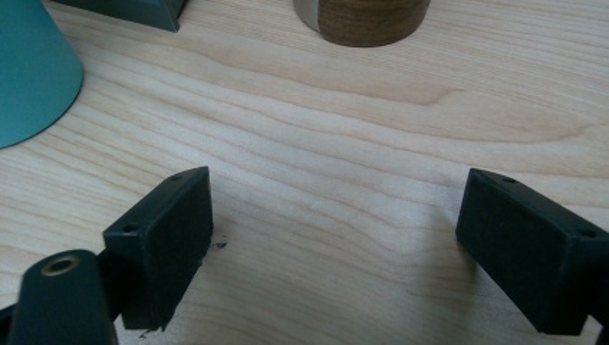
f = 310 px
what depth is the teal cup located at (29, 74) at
approx. 10.8 cm
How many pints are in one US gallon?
Eight pints
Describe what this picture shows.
Two black gripper fingers are held open over a light wood-grain surface, with a teal round object, a dark-edged item and a brown wood-patterned round object partly visible along the far side.
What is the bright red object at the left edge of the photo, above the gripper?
The object there is teal rather than red, and it looks like part of a cup or similar container.
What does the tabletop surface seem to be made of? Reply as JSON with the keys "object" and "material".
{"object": "tabletop", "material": "wood or wood-look laminate"}
